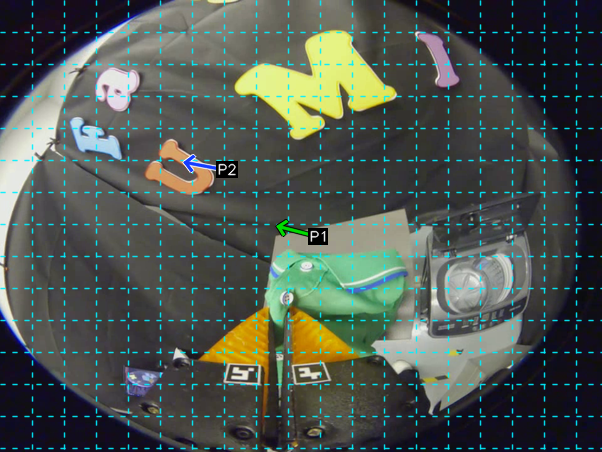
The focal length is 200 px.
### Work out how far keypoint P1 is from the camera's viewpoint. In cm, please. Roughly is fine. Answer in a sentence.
Seen from the camera, keypoint P1 lies at a depth of 102 cm.

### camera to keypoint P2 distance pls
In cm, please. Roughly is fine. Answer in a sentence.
Relative to the camera, keypoint P2 sits at a depth of 61 cm.

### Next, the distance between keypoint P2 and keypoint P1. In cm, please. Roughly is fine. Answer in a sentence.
A string stretched from keypoint P2 to keypoint P1 would measure 57 cm.

